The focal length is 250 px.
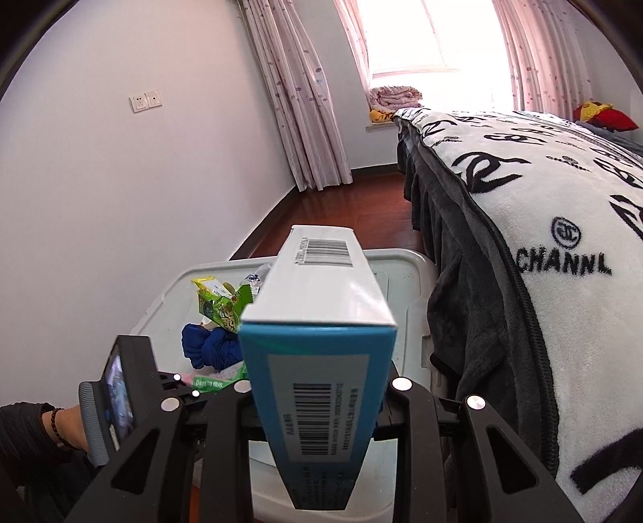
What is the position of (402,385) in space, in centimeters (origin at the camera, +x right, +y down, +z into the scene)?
(2.8, 3.7, 7.8)

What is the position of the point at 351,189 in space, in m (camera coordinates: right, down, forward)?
(0.220, -0.700, 1.847)

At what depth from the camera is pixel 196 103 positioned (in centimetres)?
92.0

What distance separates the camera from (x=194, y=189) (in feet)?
3.263

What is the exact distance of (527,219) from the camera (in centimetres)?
11.1

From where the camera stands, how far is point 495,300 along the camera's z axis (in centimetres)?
15.0

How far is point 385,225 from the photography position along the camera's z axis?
4.221 feet

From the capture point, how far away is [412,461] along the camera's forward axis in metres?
0.047

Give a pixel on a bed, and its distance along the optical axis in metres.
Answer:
(523, 169), 0.151 metres

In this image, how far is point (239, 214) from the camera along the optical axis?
132.9 cm

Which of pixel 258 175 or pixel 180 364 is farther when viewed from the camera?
pixel 258 175

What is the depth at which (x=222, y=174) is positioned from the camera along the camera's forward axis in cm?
117.8

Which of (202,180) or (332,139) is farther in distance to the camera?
(332,139)

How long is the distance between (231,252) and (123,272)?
647 mm

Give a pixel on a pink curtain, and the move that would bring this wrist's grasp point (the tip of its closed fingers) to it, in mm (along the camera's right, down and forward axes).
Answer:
(297, 101), offset (-199, -1401, 1408)

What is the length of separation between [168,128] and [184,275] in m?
0.750

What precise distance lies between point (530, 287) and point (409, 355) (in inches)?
7.76

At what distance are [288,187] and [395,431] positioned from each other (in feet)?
6.684

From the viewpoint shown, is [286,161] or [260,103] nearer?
[260,103]
